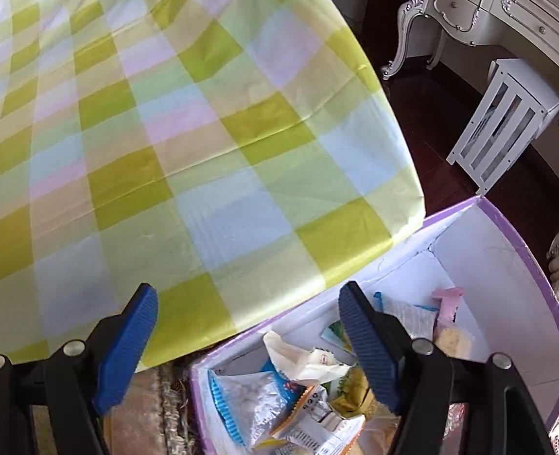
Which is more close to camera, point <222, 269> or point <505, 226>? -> point <222, 269>
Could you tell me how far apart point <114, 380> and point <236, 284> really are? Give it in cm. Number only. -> 10.2
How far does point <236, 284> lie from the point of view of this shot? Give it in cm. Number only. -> 16.7
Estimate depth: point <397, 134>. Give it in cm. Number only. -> 20.2
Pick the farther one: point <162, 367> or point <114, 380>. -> point <162, 367>
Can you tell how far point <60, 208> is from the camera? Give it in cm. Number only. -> 17.8
